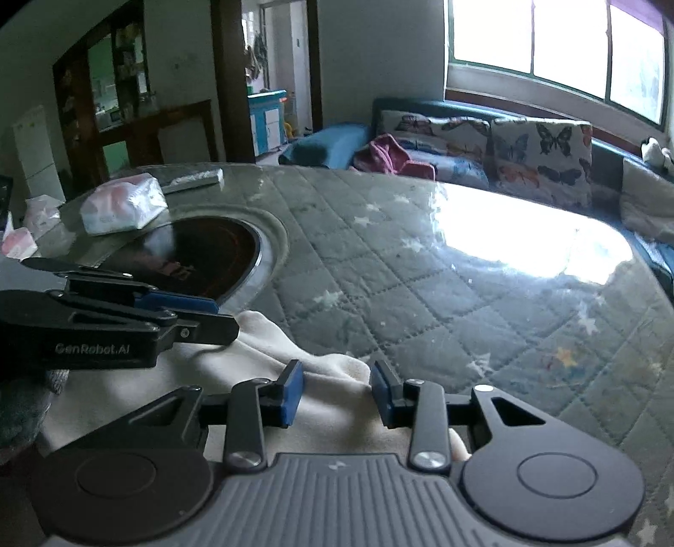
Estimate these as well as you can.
- Check: the point at <511, 335> nearer than 300 millimetres to camera?
- yes
- what's the real distance the point at <450, 54> to the point at <182, 277>
Roughly is fine.
- about 2574 millimetres
- Depth of the point at <450, 54> minus depth of the point at <492, 352>? Roughly is fine.
- about 1704 millimetres
- What's the depth to the point at <402, 250>? Roughly is fine.
- about 316 millimetres
